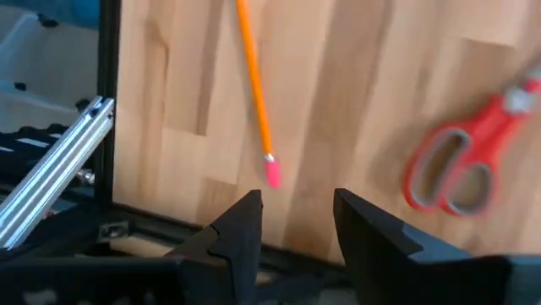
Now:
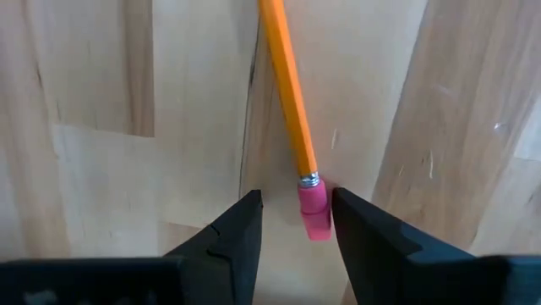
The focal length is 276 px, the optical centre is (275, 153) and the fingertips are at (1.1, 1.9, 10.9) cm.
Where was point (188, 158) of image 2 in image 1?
[219, 146]
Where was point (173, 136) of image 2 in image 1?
[214, 136]
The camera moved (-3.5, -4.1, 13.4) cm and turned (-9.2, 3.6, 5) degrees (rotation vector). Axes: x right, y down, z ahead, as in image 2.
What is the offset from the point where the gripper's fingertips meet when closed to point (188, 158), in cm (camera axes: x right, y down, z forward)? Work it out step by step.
In image 1: (219, 146)
Lens distortion: small
Without the rotation = (219, 146) rotated by (9.2, -3.6, -5) degrees = (197, 107)
Disparity in y = 107 - 158 = -51 px
Pixels from centre = 107 - 153 = -46 px
Depth = (focal length * move down - pixels from centre * move ahead) / disparity = (276 * (-4.1) - (-46) * 13.4) / (-51) = (-1131.6 - (-616.4)) / (-51) = -515.2 / (-51) = 10.1 cm
Right of the camera = (x - centre x) * depth / focal length = (188 - 275) * 10.1 / 276 = -3.2 cm
Down from the camera = (y - centre y) * depth / focal length = (158 - 153) * 10.1 / 276 = 0.2 cm
Offset = (right, down, depth) - fingertips = (-3.2, 0.2, 10.1) - (1.1, 1.9, 10.9) = (-4.3, -1.7, -0.8) cm
Between the fingers? no
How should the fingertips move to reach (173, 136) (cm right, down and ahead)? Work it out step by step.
In image 1: (214, 136)
Lens distortion: small
Without the rotation = (214, 136) rotated by (9.2, -3.6, -5) degrees = (191, 96)
Disparity in y = 96 - 136 = -40 px
Pixels from centre = 96 - 153 = -57 px
Depth = (focal length * move down - pixels from centre * move ahead) / disparity = (276 * (-4.1) - (-57) * 13.4) / (-40) = (-1131.6 - (-763.8)) / (-40) = -367.8 / (-40) = 9.2 cm
Right of the camera = (x - centre x) * depth / focal length = (173 - 275) * 9.2 / 276 = -3.4 cm
Down from the camera = (y - centre y) * depth / focal length = (136 - 153) * 9.2 / 276 = -0.6 cm
Offset = (right, down, depth) - fingertips = (-3.4, -0.6, 9.2) - (1.1, 1.9, 10.9) = (-4.5, -2.5, -1.7) cm
Between the fingers? no
